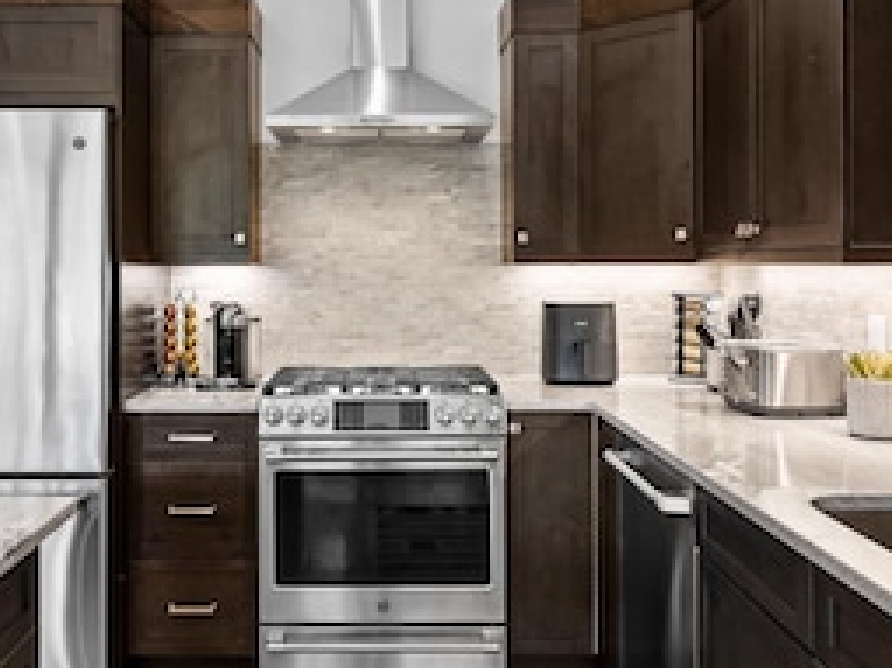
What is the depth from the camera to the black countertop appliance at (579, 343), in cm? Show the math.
Edge pixels: (579, 301), (579, 386)
Actual size across the view: about 30.4 cm
Size in the image = 386 - 301 = 85 px
Focal length: about 1120 px
Depth = focal length * actual size / size in the image = 1120 * 30.4 / 85 = 400.6 cm
